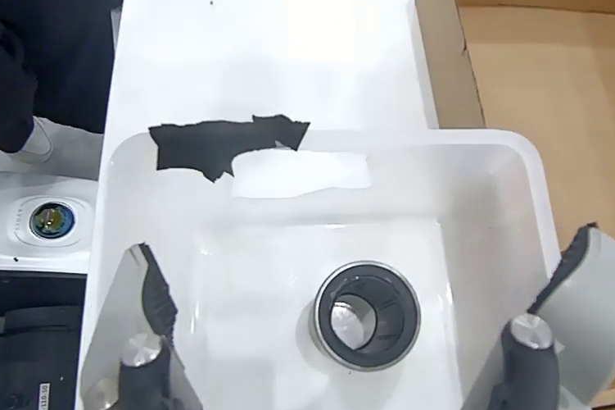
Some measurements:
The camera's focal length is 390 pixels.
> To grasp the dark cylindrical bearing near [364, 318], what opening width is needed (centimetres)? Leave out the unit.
5
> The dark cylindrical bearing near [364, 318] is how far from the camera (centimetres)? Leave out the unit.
25
